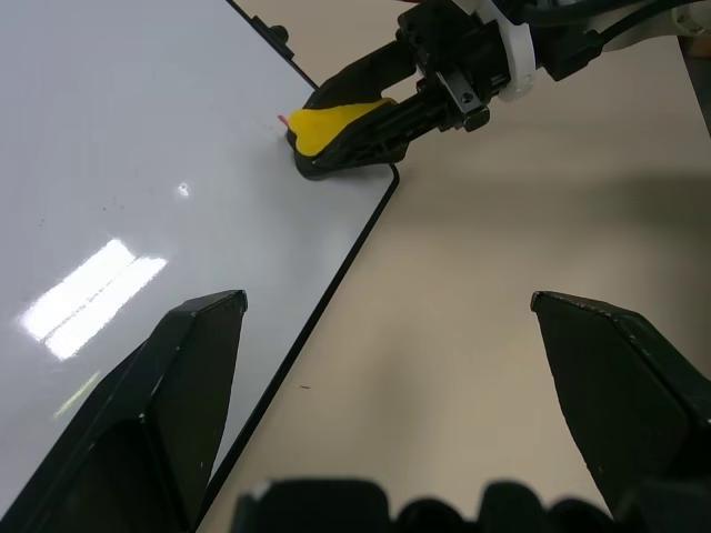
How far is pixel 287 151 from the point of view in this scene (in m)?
0.239

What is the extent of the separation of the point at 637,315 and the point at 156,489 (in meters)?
0.083

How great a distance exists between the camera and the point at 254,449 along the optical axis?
0.171 meters

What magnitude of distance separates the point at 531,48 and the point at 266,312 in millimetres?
166

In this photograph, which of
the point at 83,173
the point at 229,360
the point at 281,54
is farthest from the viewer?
the point at 281,54

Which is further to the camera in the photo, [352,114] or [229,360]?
[352,114]

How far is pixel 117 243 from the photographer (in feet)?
0.544

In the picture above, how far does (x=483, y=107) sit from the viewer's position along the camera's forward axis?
205 mm

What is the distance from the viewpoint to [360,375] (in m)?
0.200

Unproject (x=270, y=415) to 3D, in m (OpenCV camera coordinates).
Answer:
(-0.035, 0.061, 0.181)

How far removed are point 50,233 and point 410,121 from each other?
6.39 inches

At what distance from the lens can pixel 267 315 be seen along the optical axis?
0.192 meters

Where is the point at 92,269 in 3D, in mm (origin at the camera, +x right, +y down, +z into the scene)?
(-95, 0, 157)

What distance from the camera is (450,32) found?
0.201 meters

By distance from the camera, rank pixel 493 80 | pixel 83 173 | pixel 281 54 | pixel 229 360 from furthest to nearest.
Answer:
1. pixel 281 54
2. pixel 493 80
3. pixel 83 173
4. pixel 229 360

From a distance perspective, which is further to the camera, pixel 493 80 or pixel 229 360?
pixel 493 80

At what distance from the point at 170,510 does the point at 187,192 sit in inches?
5.98

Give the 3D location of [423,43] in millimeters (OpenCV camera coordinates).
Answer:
(32, -106, 205)

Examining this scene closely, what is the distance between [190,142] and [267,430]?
134 millimetres

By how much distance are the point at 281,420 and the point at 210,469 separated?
0.351 feet

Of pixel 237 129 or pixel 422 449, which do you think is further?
pixel 237 129

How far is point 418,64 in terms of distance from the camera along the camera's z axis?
21.6 cm

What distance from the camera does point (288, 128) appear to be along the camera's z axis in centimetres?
24.4
